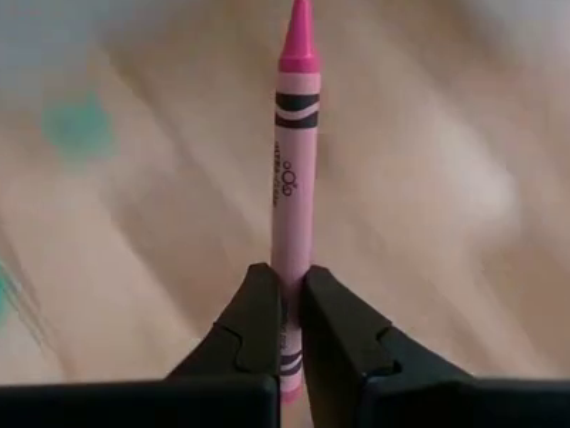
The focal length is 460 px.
Range to the pink crayon at pixel 292,165?
A: 0.04 meters
B: 0.09 meters

B

is the camera less than 0.1 meters away from the spot at pixel 513,188
A: No
B: Yes

A

Estimate the camera's range to the spot at pixel 493,91.
A: 0.18 meters
B: 0.07 meters
C: 0.13 meters
D: 0.09 meters

A

